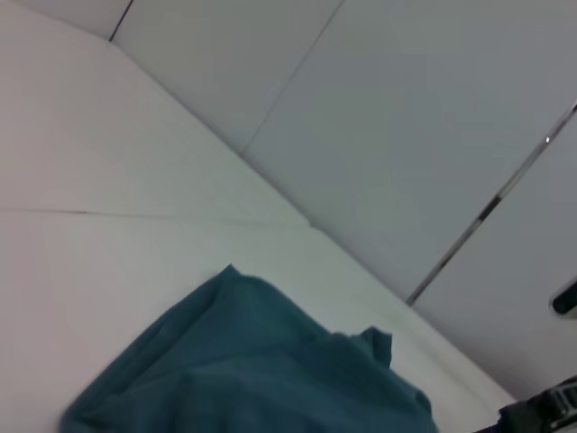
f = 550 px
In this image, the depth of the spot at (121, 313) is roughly 15.2 inches.
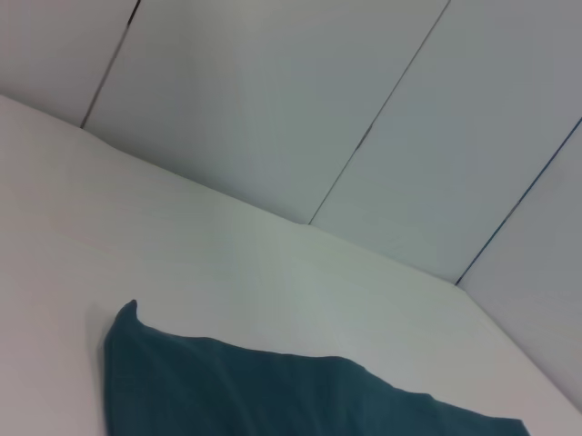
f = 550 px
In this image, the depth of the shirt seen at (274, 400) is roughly 18.0 inches.
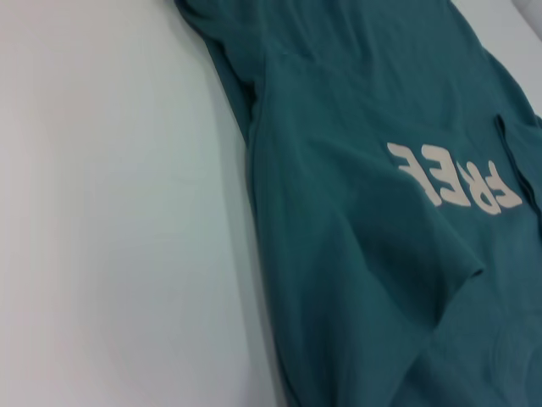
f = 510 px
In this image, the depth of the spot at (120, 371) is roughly 7.1 inches.
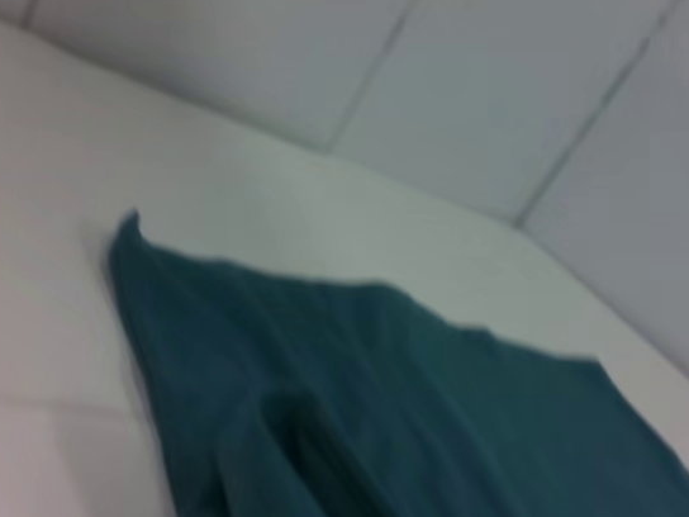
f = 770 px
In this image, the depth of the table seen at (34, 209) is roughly 19.4 inches.
